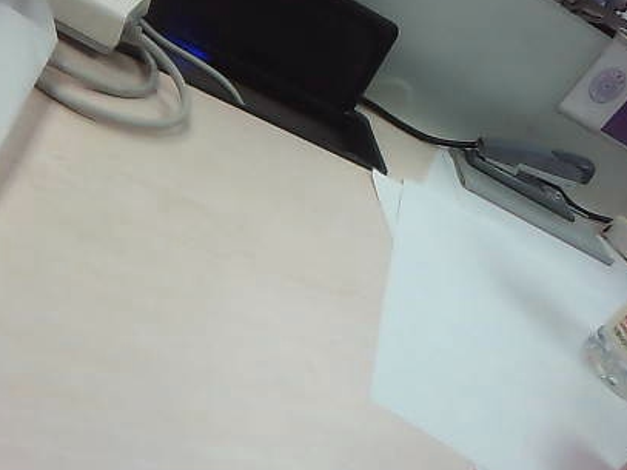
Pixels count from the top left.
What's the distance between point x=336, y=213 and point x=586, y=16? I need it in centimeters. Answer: 38.8
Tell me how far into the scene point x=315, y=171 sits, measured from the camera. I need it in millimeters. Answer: 531
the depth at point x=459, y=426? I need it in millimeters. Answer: 382
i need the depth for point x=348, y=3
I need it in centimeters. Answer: 61.9
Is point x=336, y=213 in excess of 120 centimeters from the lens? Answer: No
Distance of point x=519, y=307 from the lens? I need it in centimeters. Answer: 53.9
